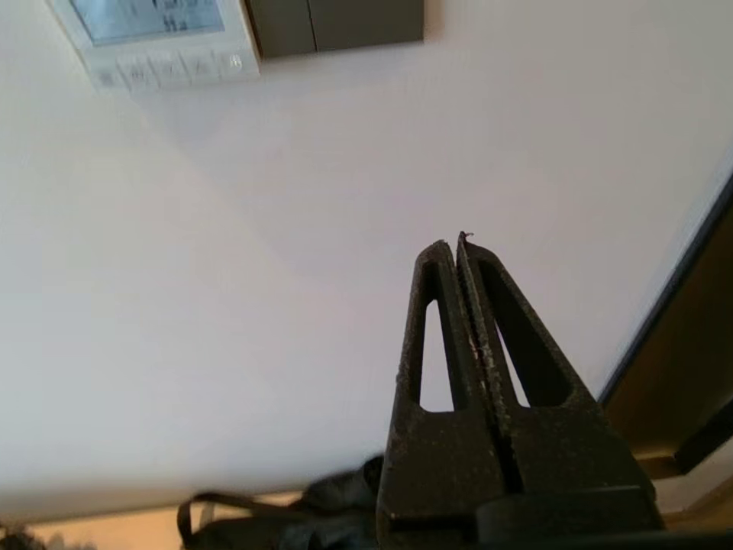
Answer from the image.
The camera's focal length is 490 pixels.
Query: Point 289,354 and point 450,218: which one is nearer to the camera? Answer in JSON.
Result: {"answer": "point 450,218"}
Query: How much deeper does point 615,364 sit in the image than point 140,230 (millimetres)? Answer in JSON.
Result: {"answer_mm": 209}
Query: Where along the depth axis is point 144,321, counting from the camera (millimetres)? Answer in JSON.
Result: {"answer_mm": 445}
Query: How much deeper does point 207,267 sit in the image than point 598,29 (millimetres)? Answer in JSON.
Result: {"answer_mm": 117}
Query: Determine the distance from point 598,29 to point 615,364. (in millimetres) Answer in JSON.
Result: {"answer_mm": 420}
